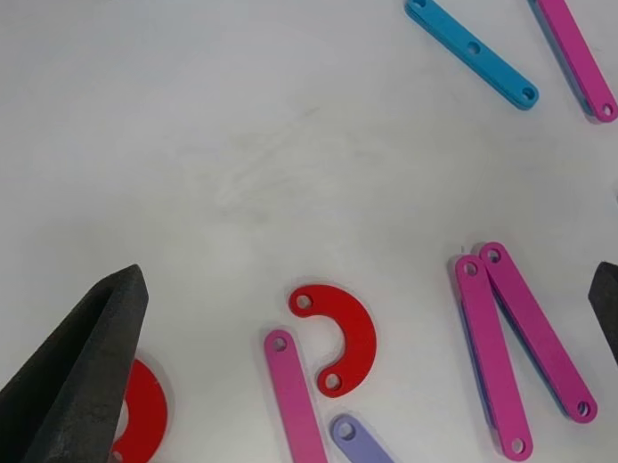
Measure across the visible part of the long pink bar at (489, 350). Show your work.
True span ≈ 12.9 cm
Opposite edges: (464, 257), (519, 461)
Span in pixels = √((519 - 464)² + (461 - 257)²) = 211 px
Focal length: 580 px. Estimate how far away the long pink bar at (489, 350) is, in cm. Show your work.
Depth = focal length · true span / span in pixels = 580 · 12.9 / 211 = 35.5 cm
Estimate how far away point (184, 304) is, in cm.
33.3
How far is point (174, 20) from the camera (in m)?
0.37
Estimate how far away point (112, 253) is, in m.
0.33
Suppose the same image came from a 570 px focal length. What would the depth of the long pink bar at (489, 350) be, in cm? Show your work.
Depth = focal length · true span / span in pixels = 570 · 12.9 / 211 = 34.8 cm
